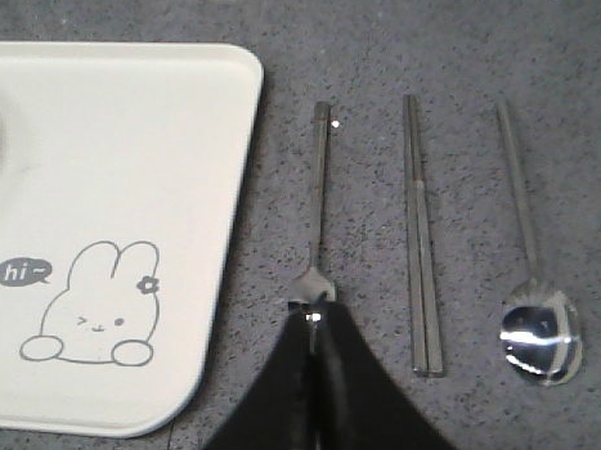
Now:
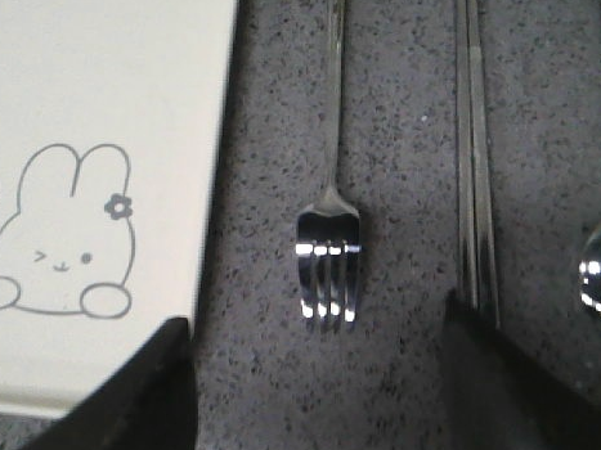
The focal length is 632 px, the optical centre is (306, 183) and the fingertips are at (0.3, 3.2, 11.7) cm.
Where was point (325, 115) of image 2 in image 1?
[310, 224]
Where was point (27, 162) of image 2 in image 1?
[78, 254]
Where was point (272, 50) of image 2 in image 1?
[271, 181]
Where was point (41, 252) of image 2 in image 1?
[83, 318]
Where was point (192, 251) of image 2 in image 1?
[204, 316]
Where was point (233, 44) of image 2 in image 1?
[243, 176]
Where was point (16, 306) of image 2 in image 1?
[58, 358]
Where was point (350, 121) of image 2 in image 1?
[329, 228]
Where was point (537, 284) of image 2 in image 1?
[471, 341]
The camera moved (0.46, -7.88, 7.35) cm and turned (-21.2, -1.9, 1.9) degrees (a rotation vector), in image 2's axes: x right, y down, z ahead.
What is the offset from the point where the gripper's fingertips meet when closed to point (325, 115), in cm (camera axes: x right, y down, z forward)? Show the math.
In image 1: (310, 224)
Lens distortion: small
With the camera's turn undone = (310, 224) rotated by (21.2, 1.9, -1.9) degrees = (329, -17)
Disparity in y = -17 - 115 = -132 px
Pixels from centre = -17 - 183 = -200 px
Depth = (focal length * move down - pixels from centre * move ahead) / disparity = (632 * (-7.88) - (-200) * 7.35) / (-132) = (-4980.16 - (-1470)) / (-132) = -3510.16 / (-132) = 26.6 cm
Right of the camera = (x - centre x) * depth / focal length = (325 - 306) * 26.6 / 632 = 0.8 cm
Down from the camera = (y - centre y) * depth / focal length = (115 - 183) * 26.6 / 632 = -2.9 cm
Offset = (right, down, depth) - fingertips = (0.8, -2.9, 26.6) - (0.3, 3.2, 11.7) = (0.5, -6.1, 14.9) cm
Would closing now pinch that exact spot? no
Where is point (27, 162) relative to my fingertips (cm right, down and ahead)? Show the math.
In image 1: (78, 254)
Lens distortion: small
With the camera's turn undone = (78, 254) rotated by (21.2, 1.9, -1.9) degrees = (95, 24)
Disparity in y = 24 - 162 = -138 px
Pixels from centre = 24 - 183 = -159 px
Depth = (focal length * move down - pixels from centre * move ahead) / disparity = (632 * (-7.88) - (-159) * 7.35) / (-138) = (-4980.16 - (-1168.65)) / (-138) = -3811.51 / (-138) = 27.6 cm
Right of the camera ≈ -12.0 cm
Down from the camera ≈ -0.9 cm
Offset = (right, down, depth) - fingertips = (-12.0, -0.9, 27.6) - (0.3, 3.2, 11.7) = (-12.3, -4.1, 15.9) cm
Would closing now pinch that exact spot? no
